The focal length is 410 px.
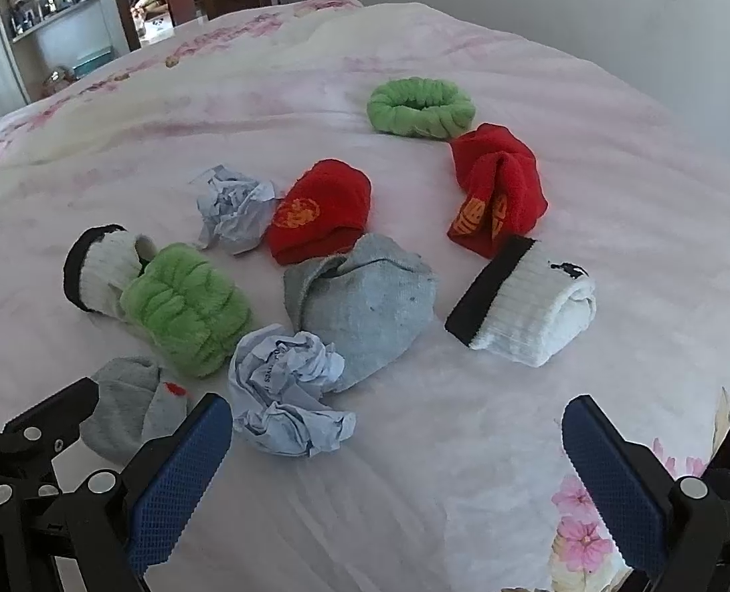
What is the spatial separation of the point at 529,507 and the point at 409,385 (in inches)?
3.41

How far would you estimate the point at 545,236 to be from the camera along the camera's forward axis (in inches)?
10.22

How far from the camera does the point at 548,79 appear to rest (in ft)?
1.230

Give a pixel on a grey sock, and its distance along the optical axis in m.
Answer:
[363,302], 0.200 m

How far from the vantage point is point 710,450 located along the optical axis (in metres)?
0.162

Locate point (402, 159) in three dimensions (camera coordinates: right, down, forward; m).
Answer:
(0.030, -0.113, 0.328)

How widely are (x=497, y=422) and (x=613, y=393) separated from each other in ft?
0.221

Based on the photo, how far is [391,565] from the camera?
0.501 feet

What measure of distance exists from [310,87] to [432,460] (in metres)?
0.410

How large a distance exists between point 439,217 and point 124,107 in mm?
549

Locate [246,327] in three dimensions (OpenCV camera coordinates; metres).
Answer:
(-0.067, 0.018, 0.228)

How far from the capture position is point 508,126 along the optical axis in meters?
0.340

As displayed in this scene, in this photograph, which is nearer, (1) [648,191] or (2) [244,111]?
(1) [648,191]

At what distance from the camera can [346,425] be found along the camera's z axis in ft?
0.598

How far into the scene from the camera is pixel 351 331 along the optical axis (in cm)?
19.9

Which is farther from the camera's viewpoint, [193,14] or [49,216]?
[193,14]

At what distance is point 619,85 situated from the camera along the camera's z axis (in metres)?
0.353

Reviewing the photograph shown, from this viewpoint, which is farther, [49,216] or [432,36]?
[432,36]
